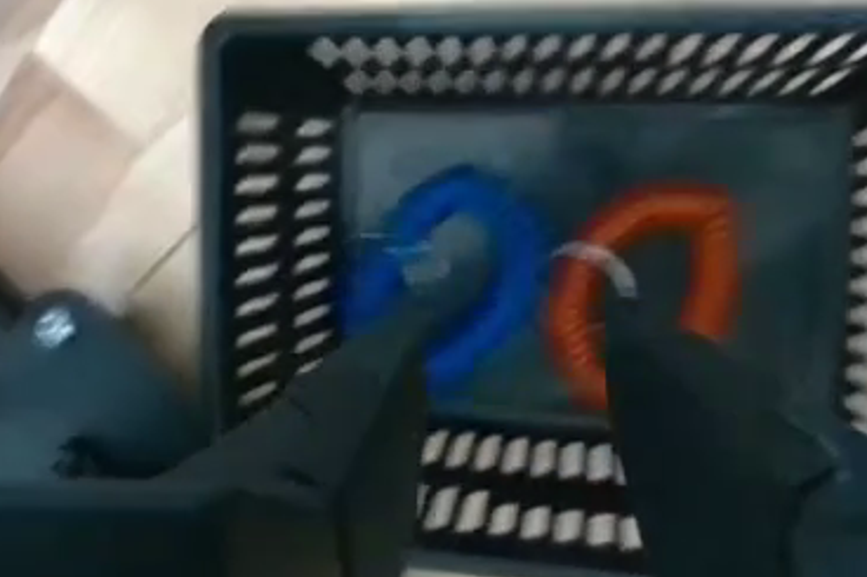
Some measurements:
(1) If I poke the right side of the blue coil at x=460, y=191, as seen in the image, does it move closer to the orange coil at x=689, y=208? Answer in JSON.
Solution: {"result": "no"}
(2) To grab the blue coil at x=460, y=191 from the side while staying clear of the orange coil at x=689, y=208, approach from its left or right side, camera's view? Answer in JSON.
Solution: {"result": "left"}
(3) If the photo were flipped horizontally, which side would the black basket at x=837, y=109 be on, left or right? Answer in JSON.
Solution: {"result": "left"}
